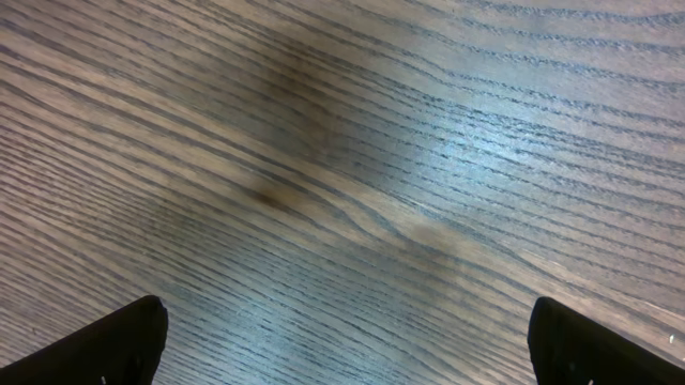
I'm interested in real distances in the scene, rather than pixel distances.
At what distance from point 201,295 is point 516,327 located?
0.132m

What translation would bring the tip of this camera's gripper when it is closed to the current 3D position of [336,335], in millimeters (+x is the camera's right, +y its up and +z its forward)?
(-2, -26, 51)

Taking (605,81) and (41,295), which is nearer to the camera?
(605,81)

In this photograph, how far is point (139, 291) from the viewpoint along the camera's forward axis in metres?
0.149

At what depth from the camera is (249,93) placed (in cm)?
13.4

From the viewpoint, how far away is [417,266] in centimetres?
14.0

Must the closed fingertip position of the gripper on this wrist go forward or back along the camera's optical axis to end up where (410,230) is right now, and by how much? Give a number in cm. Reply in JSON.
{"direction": "forward", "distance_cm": 4.3}

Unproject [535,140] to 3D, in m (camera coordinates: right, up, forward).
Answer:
(0.072, 0.020, 0.130)

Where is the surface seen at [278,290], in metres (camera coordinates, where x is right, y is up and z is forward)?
(-0.027, -0.040, 0.145)

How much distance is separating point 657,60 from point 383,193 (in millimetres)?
109

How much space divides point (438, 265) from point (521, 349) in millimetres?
50

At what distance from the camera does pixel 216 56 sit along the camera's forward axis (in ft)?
0.434

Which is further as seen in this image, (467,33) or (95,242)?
(95,242)

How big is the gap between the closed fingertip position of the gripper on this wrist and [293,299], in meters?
0.055

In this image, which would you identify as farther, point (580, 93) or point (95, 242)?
point (95, 242)

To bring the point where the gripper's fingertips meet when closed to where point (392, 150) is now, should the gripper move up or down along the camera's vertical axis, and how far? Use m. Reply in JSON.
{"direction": "up", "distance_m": 0.050}

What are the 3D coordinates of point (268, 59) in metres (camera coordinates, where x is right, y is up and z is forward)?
(-0.029, 0.051, 0.131)

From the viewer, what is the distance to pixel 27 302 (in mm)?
153

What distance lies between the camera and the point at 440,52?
12.7 centimetres

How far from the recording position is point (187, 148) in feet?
0.454

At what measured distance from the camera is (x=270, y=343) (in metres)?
0.149

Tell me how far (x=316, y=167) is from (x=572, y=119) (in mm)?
98

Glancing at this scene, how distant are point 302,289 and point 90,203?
0.315 feet

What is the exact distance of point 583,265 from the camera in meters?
0.136
